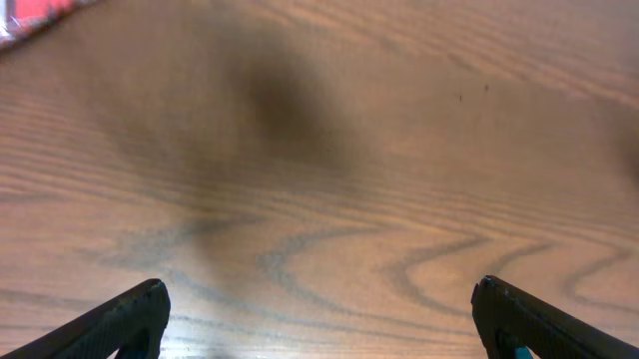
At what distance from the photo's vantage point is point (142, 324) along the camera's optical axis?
0.08 metres

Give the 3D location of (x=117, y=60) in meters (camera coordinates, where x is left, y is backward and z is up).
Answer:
(0.161, -0.253, 0.094)

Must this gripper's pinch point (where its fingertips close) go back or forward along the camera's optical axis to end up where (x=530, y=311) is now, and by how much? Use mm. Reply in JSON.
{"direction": "back", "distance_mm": 24}

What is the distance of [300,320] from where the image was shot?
0.26m

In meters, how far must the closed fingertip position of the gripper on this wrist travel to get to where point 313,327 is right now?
0.18

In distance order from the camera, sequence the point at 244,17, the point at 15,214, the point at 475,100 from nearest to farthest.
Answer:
the point at 15,214 → the point at 244,17 → the point at 475,100

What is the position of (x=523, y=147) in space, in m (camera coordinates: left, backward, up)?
(-0.218, -0.348, 0.035)

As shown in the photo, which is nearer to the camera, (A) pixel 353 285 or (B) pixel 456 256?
(A) pixel 353 285

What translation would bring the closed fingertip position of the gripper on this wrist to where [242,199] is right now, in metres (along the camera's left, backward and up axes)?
(0.063, -0.164, 0.018)

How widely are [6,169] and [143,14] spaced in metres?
0.15

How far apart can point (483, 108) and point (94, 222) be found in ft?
1.21

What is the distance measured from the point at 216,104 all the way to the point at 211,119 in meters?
0.01

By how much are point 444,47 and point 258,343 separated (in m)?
0.34

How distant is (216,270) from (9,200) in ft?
0.48

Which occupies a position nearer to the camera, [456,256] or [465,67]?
[456,256]

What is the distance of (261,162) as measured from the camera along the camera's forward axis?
0.883 ft

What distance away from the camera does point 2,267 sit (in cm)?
21.1

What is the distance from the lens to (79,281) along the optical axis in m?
0.22

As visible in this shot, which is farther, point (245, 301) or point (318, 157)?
point (318, 157)

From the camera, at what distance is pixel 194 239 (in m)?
0.24

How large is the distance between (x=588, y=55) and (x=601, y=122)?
0.09 m

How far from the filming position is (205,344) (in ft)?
0.77

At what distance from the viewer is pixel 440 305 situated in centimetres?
28.9

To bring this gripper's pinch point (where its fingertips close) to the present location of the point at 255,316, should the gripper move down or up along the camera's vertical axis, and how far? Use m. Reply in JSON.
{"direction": "down", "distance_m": 0.071}

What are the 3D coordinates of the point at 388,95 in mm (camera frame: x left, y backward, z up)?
(-64, -314, 82)

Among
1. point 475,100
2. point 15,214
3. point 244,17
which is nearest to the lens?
point 15,214

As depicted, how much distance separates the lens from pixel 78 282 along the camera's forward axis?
22.0 centimetres
